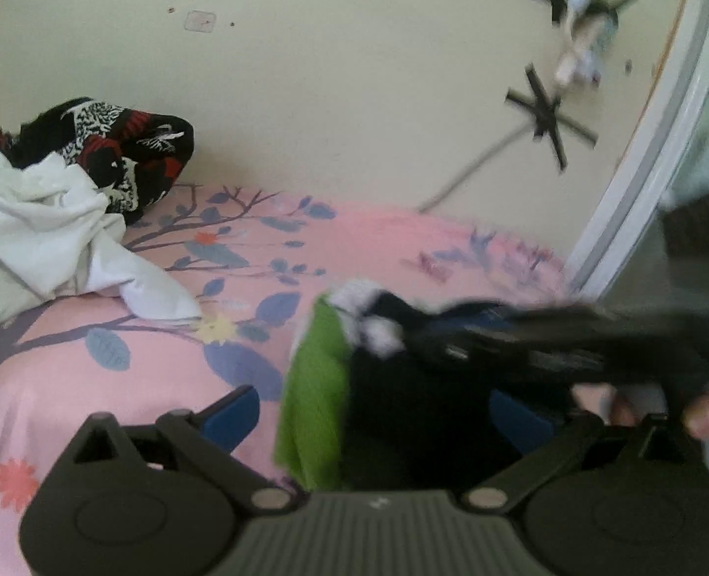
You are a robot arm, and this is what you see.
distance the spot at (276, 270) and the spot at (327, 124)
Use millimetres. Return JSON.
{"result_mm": 212}
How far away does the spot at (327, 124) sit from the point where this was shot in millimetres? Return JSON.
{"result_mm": 423}
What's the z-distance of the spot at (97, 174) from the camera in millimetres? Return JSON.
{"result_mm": 232}
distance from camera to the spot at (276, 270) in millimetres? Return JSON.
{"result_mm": 330}
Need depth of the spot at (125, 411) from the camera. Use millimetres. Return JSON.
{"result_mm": 165}
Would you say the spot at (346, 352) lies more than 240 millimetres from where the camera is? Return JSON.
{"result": false}
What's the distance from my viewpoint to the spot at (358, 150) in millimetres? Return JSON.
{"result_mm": 454}
